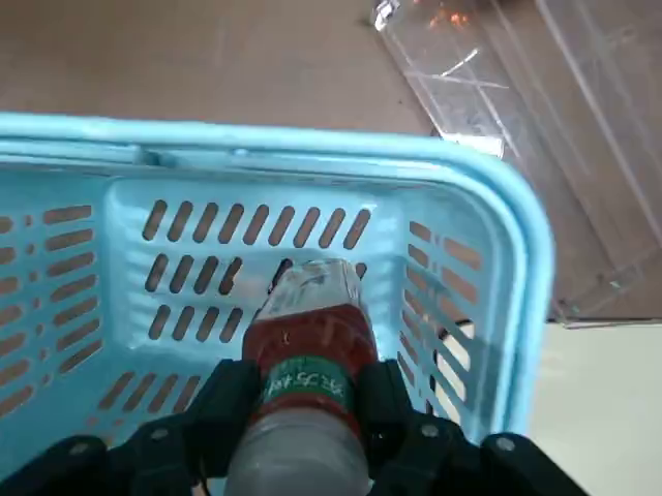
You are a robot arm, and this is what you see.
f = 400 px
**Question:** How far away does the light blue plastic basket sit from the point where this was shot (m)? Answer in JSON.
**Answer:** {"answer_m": 0.349}

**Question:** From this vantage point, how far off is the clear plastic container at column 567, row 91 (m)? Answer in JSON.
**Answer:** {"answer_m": 0.329}

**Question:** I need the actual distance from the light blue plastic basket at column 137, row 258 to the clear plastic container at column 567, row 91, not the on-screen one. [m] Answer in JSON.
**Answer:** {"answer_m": 0.392}

